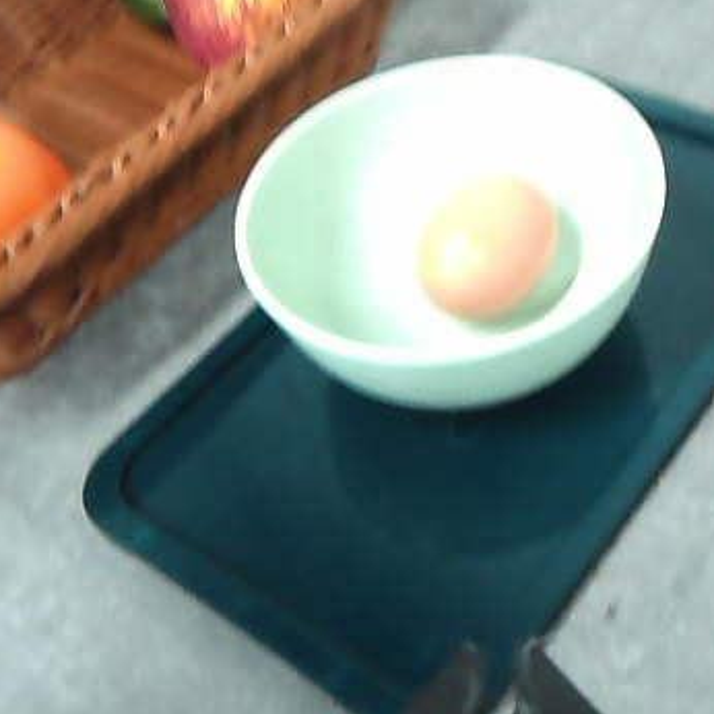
Quick one: depth of the bowl? -> roughly 0.327 metres
How wide does the egg measure? -> roughly 0.050 metres
